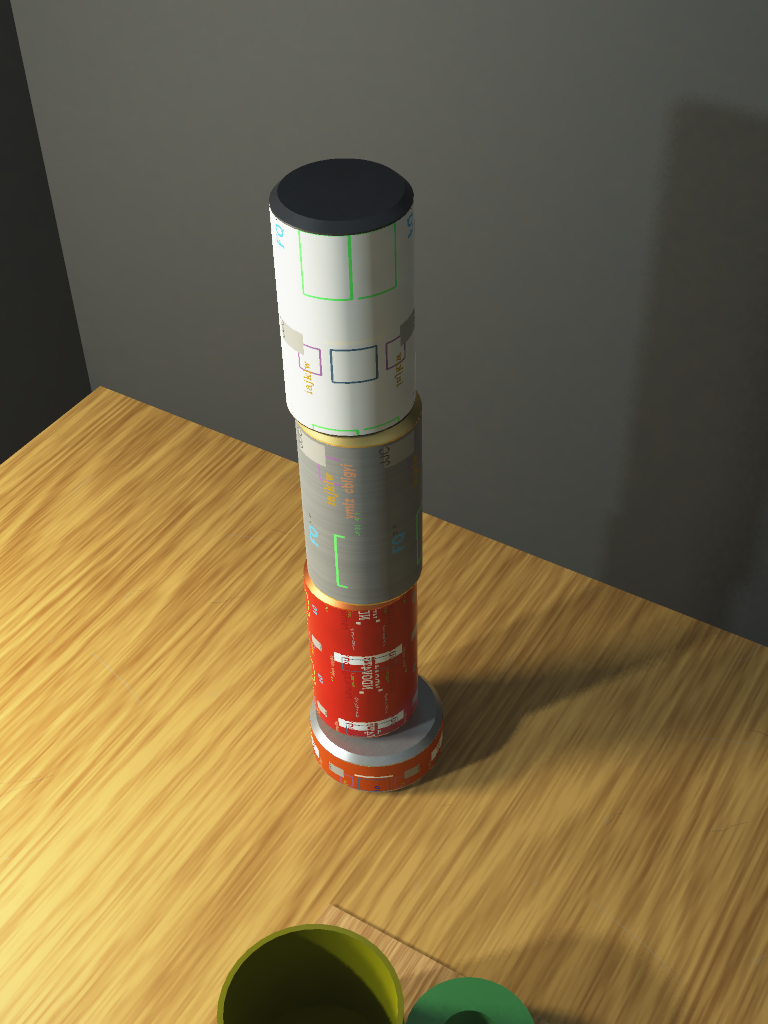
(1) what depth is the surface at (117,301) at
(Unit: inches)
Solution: 43.0
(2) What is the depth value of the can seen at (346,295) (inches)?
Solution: 23.9
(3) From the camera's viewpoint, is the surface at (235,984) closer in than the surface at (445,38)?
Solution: Yes
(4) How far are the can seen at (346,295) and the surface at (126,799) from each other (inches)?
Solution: 15.6
